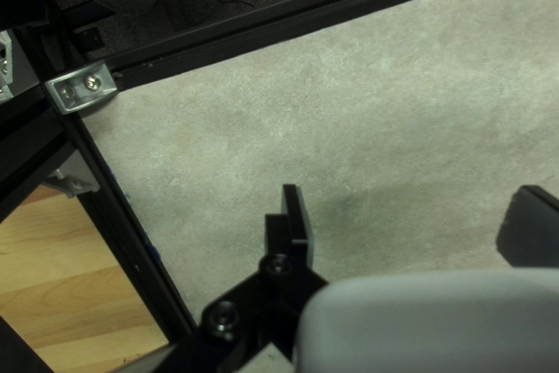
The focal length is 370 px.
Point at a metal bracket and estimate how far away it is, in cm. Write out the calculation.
Location: (83, 87)
Opposite edges: (53, 99), (111, 76)
Span in the image = √((111 - 53)² + (99 - 76)²) = 62 px
True span ≈ 3.4 cm
Distance from the camera = focal length × true span / span in the image = 370 × 3.4 / 62 = 20.3 cm
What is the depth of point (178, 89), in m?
0.220
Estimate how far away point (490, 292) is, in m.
0.076
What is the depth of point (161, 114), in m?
0.228
